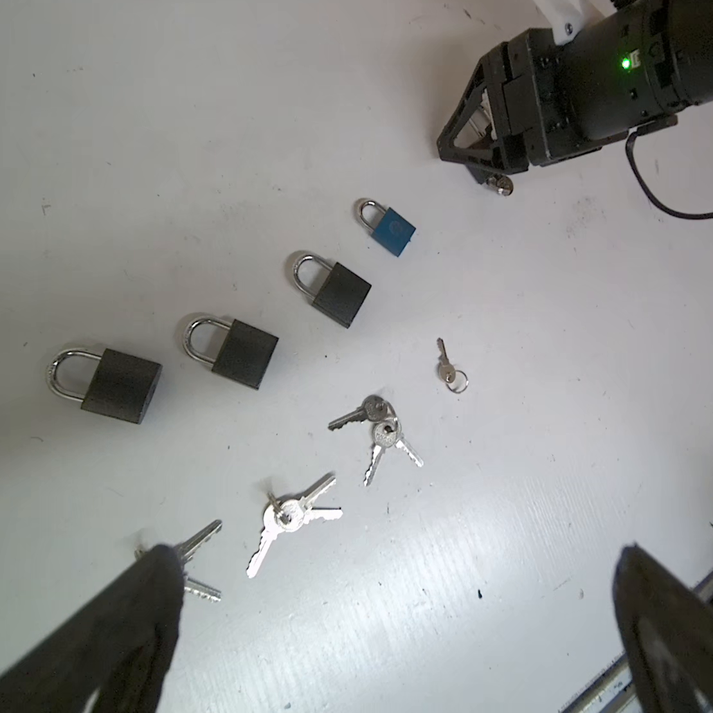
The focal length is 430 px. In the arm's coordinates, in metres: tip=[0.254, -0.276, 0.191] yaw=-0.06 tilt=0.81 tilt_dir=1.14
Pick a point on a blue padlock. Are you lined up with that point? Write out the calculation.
Blue padlock: at (390, 232)
Spot straight below the gripper: (289, 501)
Error right in the picture ≈ 0.056 m
Error up in the picture ≈ 0.165 m
Picture right, in the arm's axes = (cos(yaw), sin(yaw)) = (cos(-0.06), sin(-0.06)) = (0.998, -0.060)
Picture up, in the arm's axes = (-sin(yaw), cos(yaw)) = (0.060, 0.998)
Move = error right × picture right + error up × picture up = 0.056 × (0.998, -0.060) + 0.165 × (0.060, 0.998) = (0.066, 0.161) m
Goal = tip + move = (0.254, -0.276) + (0.066, 0.161) = (0.320, -0.115) m
Distance to move = √(0.066² + 0.161²) = 0.174 m
Lined up (within 0.02 m)? 0.174 ≥ 0.02, so no
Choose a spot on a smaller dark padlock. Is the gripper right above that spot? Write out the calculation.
Smaller dark padlock: at (339, 299)
Spot straight below the gripper: (289, 501)
Error right in the picture ≈ 0.022 m
Error up in the picture ≈ 0.116 m
Picture right, in the arm's axes = (cos(yaw), sin(yaw)) = (cos(-0.06), sin(-0.06)) = (0.998, -0.060)
Picture up, in the arm's axes = (-sin(yaw), cos(yaw)) = (0.060, 0.998)
Move = error right × picture right + error up × picture up = 0.022 × (0.998, -0.060) + 0.116 × (0.060, 0.998) = (0.029, 0.114) m
Goal = tip + move = (0.254, -0.276) + (0.029, 0.114) = (0.283, -0.162) m
Distance to move = √(0.029² + 0.114²) = 0.118 m
Lined up (within 0.02 m)? 0.118 ≥ 0.02, so no
